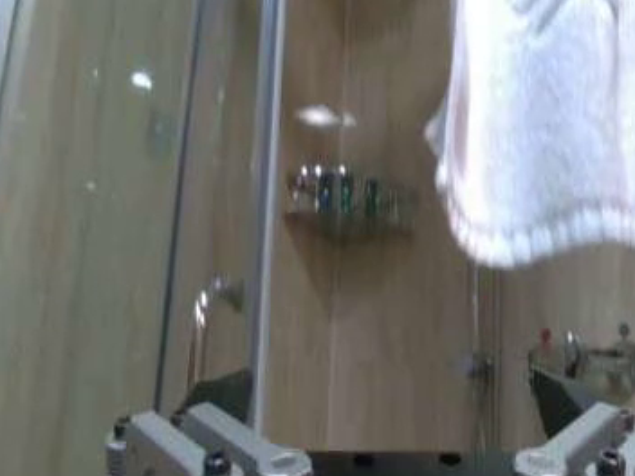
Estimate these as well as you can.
Determine the distance from the spot at <543, 359> to the spot at <267, 27>. Report lengths in cm. ~79.4 centimetres
How far does the spot at <504, 94> lie from the point of view of this shot in cm? ~37.3 centimetres
Give me the depth of the spot at <509, 397>. Report lengths in cm. ~113.1 centimetres
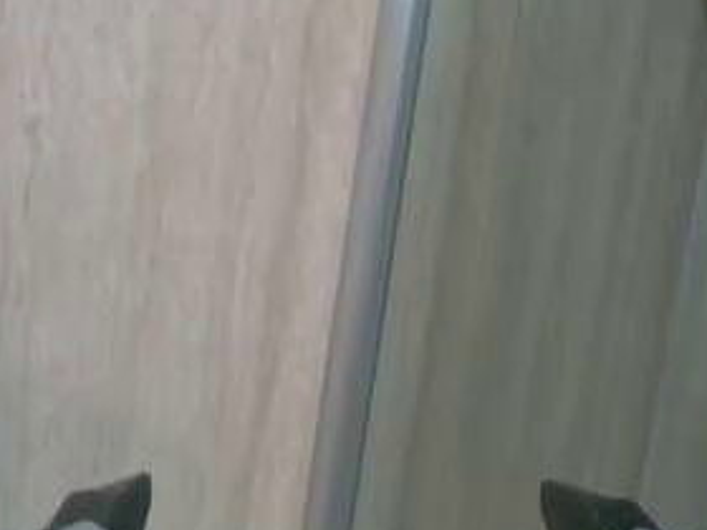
Determine the distance from the spot at <483, 463> to the spot at <309, 170>. Report lengths in cm. ~25.0 centimetres
How far does the spot at <698, 157> lie from the point of view of this shot in cm? ~62.7 centimetres
Give me the depth of the spot at <506, 167>. Report lengths in cm. ~73.0 centimetres
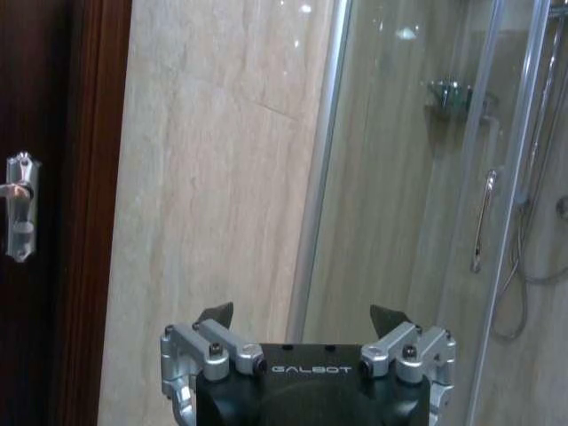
Determine the distance from the spot at <243, 382> to the spot at <81, 299>. Report lengths in cm. ~48.5 centimetres
How far does the spot at <520, 77> lie from the point of view of this shot in cm? ~52.5 centimetres
Give me the depth of the spot at <81, 299>. Report lengths in cm. ~47.5 centimetres
